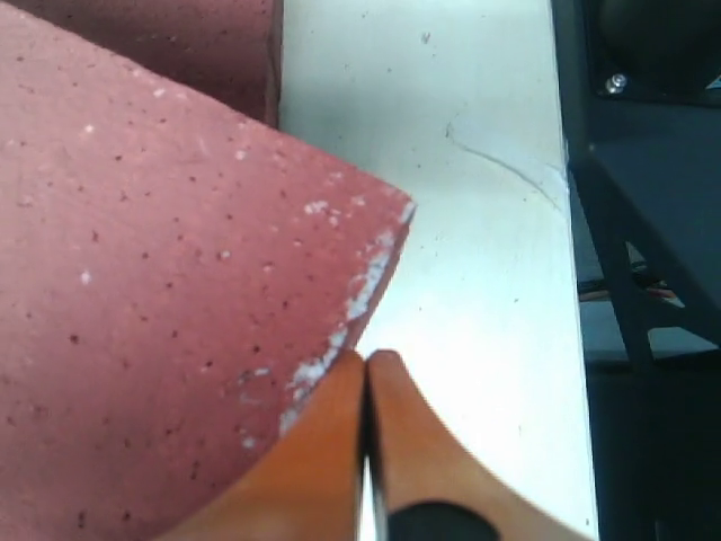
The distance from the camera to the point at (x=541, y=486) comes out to 22.7 cm.
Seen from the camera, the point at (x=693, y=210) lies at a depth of 27.0 cm.
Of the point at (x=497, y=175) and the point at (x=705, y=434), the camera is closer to the point at (x=497, y=175).
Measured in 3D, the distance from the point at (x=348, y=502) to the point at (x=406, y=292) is 18.8 cm.
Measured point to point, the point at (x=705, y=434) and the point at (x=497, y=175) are 24.8 cm apart.
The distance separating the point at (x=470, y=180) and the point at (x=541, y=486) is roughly 13.8 cm.
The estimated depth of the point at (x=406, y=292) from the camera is 25.1 cm.
